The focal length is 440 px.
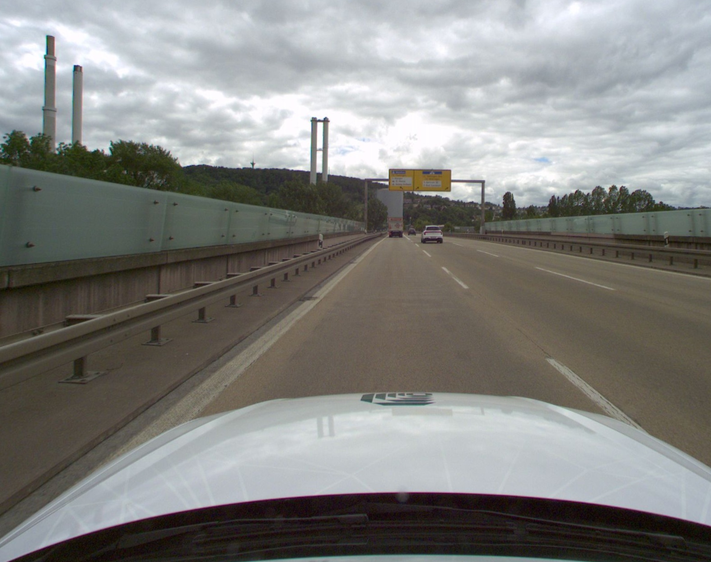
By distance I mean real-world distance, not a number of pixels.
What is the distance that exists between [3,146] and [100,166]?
24.0 feet

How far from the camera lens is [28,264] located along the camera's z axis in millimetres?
5129

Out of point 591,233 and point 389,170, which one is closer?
point 591,233

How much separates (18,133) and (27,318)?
153ft

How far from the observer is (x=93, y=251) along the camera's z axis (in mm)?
6018

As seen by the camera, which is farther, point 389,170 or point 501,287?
point 389,170

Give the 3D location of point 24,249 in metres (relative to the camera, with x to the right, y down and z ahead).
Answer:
(-3.47, -0.35, 4.94)

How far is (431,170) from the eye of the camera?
5447 cm

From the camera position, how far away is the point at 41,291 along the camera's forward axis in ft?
17.3

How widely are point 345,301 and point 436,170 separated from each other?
48.4 m

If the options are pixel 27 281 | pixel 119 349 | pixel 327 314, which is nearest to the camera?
pixel 27 281

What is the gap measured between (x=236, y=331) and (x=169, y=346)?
1.00m

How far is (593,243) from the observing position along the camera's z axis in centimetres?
2094

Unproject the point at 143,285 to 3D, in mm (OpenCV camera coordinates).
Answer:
(-3297, 32, 7264)

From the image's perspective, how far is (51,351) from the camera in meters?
3.75

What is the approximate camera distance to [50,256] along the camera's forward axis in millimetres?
5404

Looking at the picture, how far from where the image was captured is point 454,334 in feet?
20.9

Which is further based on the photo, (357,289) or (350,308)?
(357,289)

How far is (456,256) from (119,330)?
793 inches

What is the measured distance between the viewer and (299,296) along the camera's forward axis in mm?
9985

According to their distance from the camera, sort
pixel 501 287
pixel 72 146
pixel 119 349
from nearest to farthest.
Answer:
pixel 119 349, pixel 501 287, pixel 72 146

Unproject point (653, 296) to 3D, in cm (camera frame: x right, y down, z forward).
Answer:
(645, 34, 906)

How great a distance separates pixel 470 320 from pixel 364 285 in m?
4.86
